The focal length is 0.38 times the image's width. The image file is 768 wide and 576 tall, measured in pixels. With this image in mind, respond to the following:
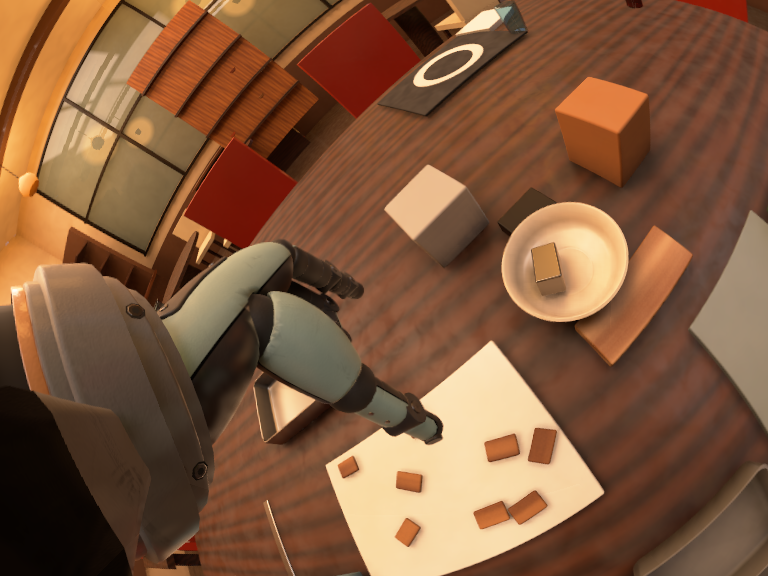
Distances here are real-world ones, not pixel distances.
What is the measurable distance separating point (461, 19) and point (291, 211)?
1980mm

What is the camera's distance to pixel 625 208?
0.217 meters

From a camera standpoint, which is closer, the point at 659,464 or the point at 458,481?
the point at 659,464

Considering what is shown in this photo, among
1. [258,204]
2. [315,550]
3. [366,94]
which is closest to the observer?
[315,550]

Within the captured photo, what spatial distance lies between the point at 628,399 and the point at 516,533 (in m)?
0.145

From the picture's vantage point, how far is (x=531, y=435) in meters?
0.199

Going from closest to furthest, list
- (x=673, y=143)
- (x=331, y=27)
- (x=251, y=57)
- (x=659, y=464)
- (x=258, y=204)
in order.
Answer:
(x=659, y=464)
(x=673, y=143)
(x=258, y=204)
(x=251, y=57)
(x=331, y=27)

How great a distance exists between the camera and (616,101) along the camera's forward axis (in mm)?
175

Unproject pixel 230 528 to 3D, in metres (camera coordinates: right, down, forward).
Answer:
(-0.323, 0.506, 0.397)

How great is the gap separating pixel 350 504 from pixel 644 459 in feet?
1.004

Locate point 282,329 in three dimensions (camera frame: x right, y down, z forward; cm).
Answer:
(-2.7, 1.1, 7.3)

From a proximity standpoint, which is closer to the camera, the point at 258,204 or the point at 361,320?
the point at 361,320

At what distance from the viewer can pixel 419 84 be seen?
57.5 cm

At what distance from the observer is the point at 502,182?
33.3cm

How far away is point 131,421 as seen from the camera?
0.025 metres

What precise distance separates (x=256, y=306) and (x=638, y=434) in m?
0.272

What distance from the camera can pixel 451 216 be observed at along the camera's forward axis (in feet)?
0.958

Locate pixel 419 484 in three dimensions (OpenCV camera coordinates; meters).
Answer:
(0.035, 0.191, 0.235)

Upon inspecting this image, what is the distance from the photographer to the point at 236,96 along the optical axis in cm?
249.5

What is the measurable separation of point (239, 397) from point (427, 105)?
24.14 inches

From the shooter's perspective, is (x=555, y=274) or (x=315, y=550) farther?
(x=315, y=550)

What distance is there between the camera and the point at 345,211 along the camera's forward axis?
542mm

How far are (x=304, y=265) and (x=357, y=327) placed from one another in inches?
10.88
